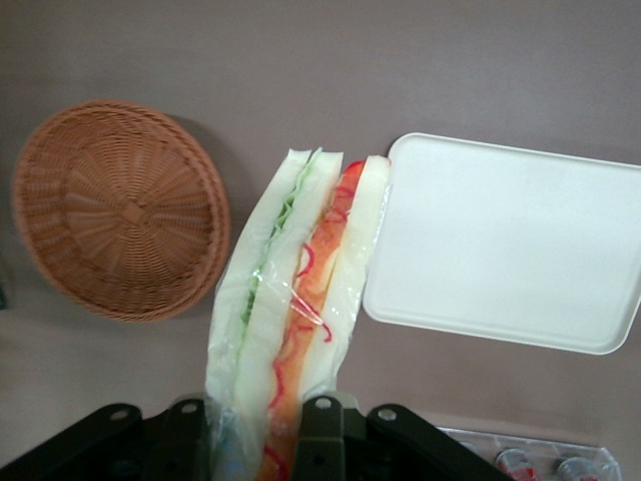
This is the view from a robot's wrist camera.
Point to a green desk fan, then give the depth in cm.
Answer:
I can't tell, because I don't see any green desk fan.
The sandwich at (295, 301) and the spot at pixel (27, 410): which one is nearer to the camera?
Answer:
the sandwich at (295, 301)
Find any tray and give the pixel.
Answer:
(506, 246)
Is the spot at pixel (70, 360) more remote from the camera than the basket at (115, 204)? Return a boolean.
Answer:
true
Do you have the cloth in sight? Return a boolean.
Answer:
false
